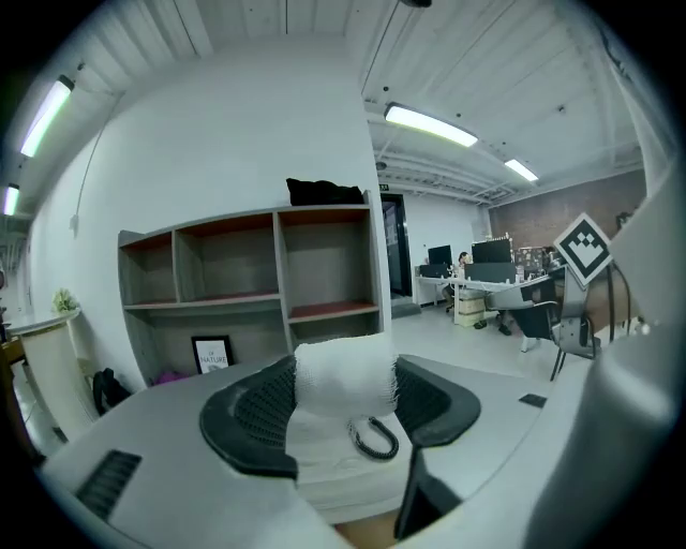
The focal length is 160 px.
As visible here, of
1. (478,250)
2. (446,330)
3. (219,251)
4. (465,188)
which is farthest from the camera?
(465,188)

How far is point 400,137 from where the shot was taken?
1.80 metres

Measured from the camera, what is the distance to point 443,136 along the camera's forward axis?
4.572 feet

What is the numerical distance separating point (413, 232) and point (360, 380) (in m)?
3.94

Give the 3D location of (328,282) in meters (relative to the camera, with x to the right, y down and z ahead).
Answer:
(-0.044, 0.029, 0.533)

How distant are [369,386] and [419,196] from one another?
4377mm

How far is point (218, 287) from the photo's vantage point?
47.0 centimetres

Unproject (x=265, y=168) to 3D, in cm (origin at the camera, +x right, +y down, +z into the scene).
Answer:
(-27.2, -37.4, 48.3)

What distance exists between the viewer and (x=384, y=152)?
1976 mm

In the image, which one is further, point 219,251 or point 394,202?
point 394,202

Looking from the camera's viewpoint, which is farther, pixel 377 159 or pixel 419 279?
pixel 419 279

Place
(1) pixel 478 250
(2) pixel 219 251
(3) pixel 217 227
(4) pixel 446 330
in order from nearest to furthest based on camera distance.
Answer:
1. (3) pixel 217 227
2. (2) pixel 219 251
3. (1) pixel 478 250
4. (4) pixel 446 330

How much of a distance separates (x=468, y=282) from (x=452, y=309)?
135.7 cm

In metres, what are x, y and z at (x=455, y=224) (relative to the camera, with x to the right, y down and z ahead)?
(3.041, -1.324, 3.712)

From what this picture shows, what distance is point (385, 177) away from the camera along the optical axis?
10.104 feet

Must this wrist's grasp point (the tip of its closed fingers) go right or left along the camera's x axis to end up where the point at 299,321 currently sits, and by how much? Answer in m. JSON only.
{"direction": "left", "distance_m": 0.116}

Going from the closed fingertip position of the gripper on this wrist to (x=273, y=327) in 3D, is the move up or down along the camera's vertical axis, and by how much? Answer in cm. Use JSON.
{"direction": "down", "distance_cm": 12.9}

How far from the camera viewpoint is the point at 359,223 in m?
0.52

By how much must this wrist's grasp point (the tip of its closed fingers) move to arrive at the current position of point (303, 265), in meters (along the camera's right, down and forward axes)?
(-0.131, -0.081, 0.405)

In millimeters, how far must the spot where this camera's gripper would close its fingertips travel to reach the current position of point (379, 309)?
344

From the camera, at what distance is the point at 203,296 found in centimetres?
44.1

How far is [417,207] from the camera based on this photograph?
3.51 metres

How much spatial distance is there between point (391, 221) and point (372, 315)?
3.81m

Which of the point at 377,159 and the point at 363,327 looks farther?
the point at 377,159

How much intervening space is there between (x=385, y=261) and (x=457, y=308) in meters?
2.66

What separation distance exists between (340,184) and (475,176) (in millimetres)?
3810

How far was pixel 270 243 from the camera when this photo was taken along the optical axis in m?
0.50
